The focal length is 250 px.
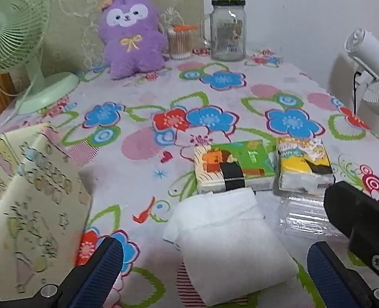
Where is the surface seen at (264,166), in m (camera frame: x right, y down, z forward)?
(0.068, 0.012, 0.217)

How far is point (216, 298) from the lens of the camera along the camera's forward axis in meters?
0.141

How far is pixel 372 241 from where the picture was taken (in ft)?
0.177

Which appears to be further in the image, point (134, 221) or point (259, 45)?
point (259, 45)

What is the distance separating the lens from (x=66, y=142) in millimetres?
334

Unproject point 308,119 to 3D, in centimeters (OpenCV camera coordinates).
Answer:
(16.7, -5.2, 31.9)

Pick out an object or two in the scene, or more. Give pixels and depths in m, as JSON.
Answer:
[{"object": "folded white cloth", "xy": [231, 245], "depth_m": 0.162}, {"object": "cotton-swab jar", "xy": [179, 41], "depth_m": 0.528}, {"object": "yellow tissue pack", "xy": [305, 160], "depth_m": 0.199}, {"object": "green tissue pack", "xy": [231, 165], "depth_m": 0.223}, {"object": "purple plush", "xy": [130, 32], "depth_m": 0.461}]

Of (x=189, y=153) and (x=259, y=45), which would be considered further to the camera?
(x=259, y=45)

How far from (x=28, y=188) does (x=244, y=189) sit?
17.0 centimetres

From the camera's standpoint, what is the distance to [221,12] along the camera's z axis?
452 millimetres

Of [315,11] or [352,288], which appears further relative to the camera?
[315,11]

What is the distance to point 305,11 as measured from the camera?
1.915 feet

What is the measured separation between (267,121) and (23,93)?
0.557 meters

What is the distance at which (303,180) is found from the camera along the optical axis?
0.192m

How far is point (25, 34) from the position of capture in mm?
335

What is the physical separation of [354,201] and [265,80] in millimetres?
393

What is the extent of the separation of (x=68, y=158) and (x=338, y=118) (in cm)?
35.4

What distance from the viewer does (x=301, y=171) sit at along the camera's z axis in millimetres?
191
